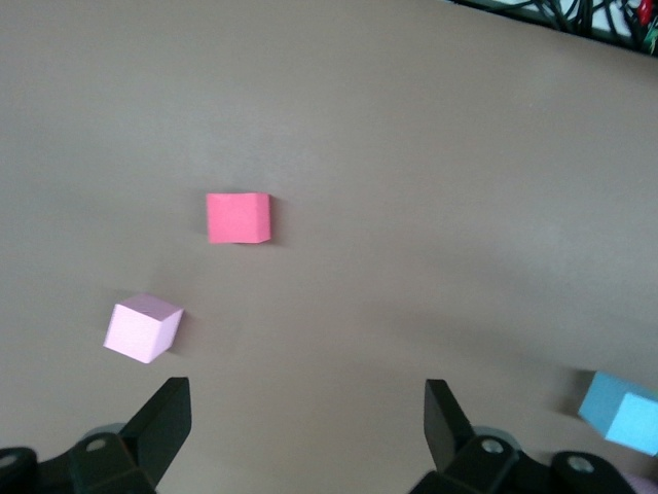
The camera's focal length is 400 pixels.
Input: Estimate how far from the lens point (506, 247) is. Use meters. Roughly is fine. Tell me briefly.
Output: 0.50 meters, roughly.
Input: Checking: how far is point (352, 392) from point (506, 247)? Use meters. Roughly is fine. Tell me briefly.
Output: Just about 0.28 meters.
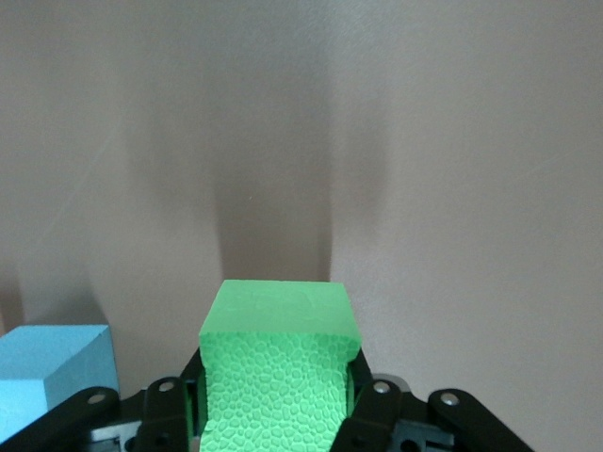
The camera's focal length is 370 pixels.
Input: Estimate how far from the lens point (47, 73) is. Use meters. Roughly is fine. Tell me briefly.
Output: 0.20 meters, roughly.
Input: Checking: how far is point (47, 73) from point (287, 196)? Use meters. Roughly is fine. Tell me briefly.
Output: Just about 0.15 meters.
